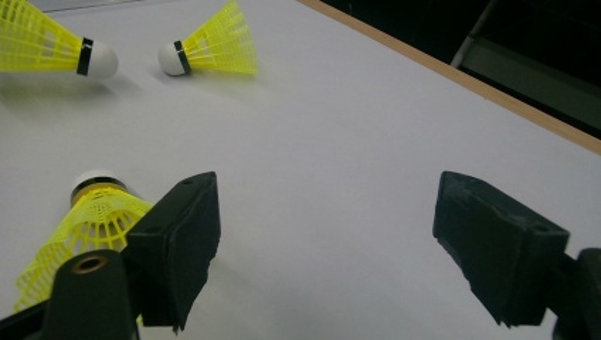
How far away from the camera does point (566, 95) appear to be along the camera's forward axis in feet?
4.24

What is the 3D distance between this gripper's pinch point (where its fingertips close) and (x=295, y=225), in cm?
8.7

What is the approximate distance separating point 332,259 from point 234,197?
0.07 meters

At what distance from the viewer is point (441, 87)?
36.5 cm

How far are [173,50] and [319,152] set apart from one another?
151mm

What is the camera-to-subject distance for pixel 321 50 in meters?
0.37

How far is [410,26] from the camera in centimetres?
164.8

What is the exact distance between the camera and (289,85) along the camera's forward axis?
0.30 meters

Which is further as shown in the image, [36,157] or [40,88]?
[40,88]

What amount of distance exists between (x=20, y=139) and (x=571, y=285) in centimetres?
27.2

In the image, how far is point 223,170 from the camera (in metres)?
0.21

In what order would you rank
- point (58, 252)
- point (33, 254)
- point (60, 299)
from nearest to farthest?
point (60, 299)
point (58, 252)
point (33, 254)

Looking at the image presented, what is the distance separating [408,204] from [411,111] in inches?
5.08

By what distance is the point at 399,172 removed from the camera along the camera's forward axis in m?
0.25

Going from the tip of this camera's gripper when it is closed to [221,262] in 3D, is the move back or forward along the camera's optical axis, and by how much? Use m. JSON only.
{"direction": "forward", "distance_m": 0.056}

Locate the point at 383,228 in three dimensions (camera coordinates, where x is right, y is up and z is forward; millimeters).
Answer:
(57, -39, 207)

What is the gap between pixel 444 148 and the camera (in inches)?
11.15

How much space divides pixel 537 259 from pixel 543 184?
0.27m

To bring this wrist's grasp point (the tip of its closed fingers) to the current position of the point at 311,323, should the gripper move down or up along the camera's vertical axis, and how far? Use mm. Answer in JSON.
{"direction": "down", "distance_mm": 70}

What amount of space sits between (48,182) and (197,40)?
0.522 feet

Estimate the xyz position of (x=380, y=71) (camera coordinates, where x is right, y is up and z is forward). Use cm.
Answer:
(9.6, 11.8, 36.3)

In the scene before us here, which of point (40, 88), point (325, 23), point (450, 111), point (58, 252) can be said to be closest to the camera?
point (58, 252)

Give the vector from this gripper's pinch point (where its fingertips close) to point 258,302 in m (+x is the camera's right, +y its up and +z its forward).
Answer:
(-0.030, -0.060, 0.046)

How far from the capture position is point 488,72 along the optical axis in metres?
1.43

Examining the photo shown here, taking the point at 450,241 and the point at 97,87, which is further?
the point at 97,87

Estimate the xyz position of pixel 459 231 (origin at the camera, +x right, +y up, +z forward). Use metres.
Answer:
(0.044, -0.017, 0.085)
